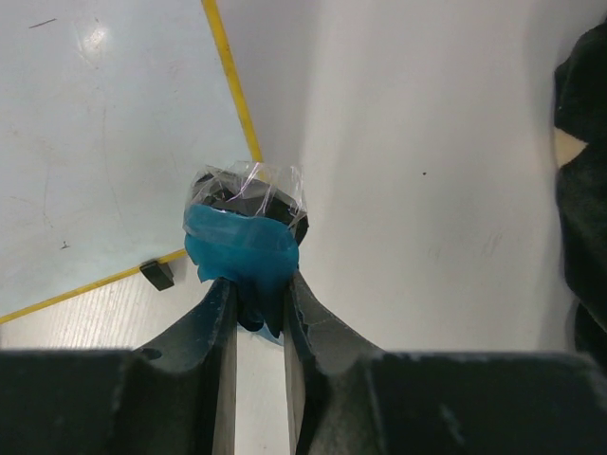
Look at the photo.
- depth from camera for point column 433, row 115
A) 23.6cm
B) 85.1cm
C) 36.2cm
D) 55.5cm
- C
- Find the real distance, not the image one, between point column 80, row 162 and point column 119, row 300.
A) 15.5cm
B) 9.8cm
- A
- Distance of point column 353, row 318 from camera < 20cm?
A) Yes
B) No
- B
